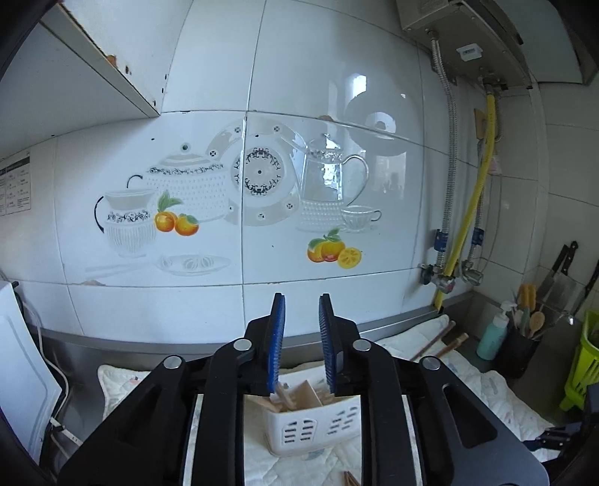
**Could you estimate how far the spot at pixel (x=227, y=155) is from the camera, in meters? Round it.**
Seen from the camera, the spot at pixel (x=227, y=155) lies at a depth of 0.28 m.

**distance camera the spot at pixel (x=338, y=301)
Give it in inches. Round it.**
The camera sees the spot at pixel (x=338, y=301) at a depth of 16 in.

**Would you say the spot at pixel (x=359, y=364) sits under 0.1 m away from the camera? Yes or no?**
Yes

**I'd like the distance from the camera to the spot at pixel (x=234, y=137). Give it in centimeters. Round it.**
The camera sees the spot at pixel (x=234, y=137) at a depth of 28 cm.

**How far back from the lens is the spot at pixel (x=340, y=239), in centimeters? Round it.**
The distance from the camera to the spot at pixel (x=340, y=239) is 37 cm.

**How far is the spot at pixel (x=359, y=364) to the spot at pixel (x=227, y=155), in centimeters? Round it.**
Measured point to point, the spot at pixel (x=359, y=364) and the spot at pixel (x=227, y=155) are 29 cm apart.

